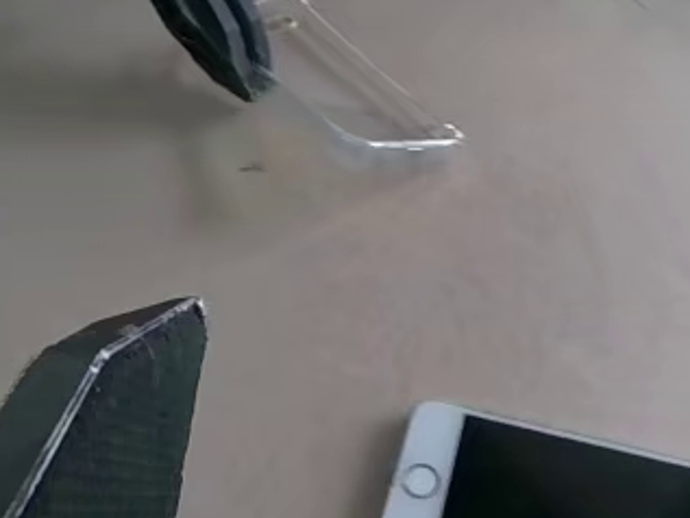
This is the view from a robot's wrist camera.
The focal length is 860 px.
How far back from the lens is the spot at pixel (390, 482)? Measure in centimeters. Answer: 24.5cm
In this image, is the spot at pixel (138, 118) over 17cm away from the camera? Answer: yes
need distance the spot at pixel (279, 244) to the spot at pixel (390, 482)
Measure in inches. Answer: 3.9in
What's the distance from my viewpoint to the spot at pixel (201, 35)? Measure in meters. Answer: 0.334m
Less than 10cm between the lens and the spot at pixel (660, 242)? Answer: no
